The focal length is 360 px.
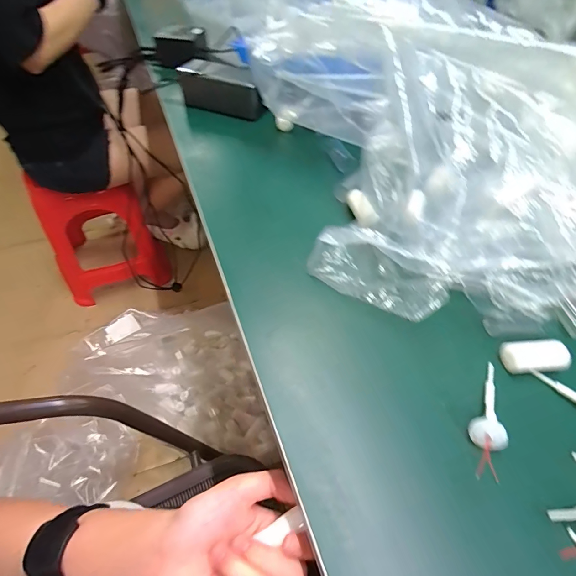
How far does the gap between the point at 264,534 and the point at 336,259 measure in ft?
0.77

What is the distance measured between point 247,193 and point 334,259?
24.1cm

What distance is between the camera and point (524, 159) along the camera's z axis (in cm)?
27.9

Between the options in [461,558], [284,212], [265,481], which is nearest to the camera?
[461,558]

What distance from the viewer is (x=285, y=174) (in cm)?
52.9

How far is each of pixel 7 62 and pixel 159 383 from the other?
3.256ft

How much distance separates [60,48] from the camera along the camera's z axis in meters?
0.70

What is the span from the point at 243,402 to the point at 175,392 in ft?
0.45

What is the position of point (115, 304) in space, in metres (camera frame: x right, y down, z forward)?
(-0.612, 0.059, 1.283)

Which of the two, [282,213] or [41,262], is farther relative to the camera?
[41,262]

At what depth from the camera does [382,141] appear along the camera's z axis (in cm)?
35.9

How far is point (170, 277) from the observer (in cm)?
129.3

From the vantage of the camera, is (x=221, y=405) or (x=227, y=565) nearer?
(x=227, y=565)

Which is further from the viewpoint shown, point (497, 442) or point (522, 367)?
point (522, 367)

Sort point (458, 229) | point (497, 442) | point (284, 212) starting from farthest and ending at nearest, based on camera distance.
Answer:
point (284, 212), point (458, 229), point (497, 442)

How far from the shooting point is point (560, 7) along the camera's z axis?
791mm

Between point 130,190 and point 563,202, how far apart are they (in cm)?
102.5

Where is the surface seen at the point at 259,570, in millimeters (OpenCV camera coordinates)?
(-18, 175, 222)

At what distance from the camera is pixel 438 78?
324 mm

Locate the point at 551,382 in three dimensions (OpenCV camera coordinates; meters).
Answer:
(0.195, 0.070, 0.271)

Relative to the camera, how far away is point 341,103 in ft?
1.45

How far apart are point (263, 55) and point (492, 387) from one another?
0.40 metres

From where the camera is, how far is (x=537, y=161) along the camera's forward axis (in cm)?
27.4
